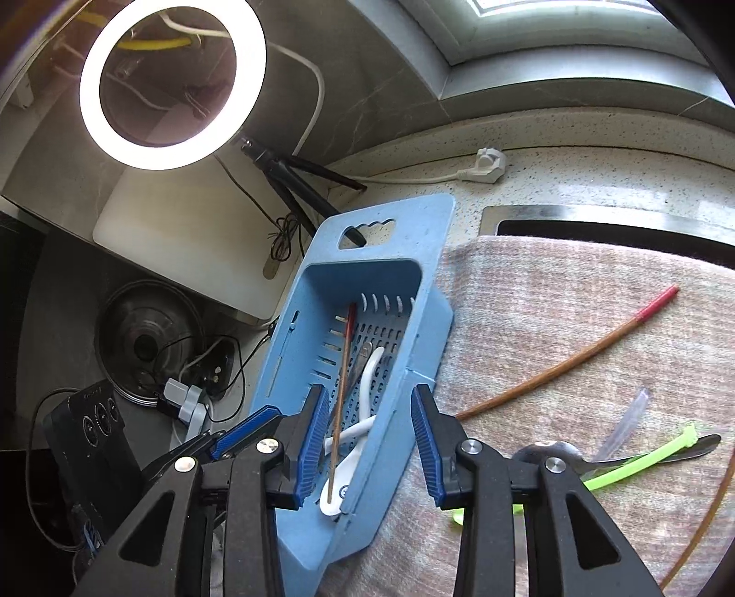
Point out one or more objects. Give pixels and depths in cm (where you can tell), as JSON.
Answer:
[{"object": "ring light", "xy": [172, 83]}, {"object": "blue slotted basket", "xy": [427, 285], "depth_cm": 17.7}, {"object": "plug", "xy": [487, 166], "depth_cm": 25.6}, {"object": "metal spoon", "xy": [565, 453], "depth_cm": 12.6}, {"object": "clear spoon", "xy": [630, 420]}, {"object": "checked cloth", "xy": [574, 299], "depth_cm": 15.8}]

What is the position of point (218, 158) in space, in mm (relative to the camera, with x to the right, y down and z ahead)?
(-242, -259, 357)

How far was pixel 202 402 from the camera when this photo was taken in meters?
0.526

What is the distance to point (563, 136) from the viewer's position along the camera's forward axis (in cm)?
20.5

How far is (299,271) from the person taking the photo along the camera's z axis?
30.3cm

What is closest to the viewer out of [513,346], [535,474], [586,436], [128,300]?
[535,474]

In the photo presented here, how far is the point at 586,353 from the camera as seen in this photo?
13.7 cm

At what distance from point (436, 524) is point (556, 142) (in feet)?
1.263

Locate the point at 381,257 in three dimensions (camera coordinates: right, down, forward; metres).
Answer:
(0.009, -0.048, 0.218)

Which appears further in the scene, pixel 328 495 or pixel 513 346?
pixel 328 495

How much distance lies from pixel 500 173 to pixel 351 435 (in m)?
0.308

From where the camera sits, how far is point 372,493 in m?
0.174

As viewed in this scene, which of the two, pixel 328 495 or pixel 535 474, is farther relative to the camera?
pixel 328 495

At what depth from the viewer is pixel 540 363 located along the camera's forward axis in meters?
0.162

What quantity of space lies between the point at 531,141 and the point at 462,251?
0.568 feet

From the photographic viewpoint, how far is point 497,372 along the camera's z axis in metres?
0.180

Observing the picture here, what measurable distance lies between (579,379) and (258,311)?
0.442 m

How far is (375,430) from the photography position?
6.44 inches
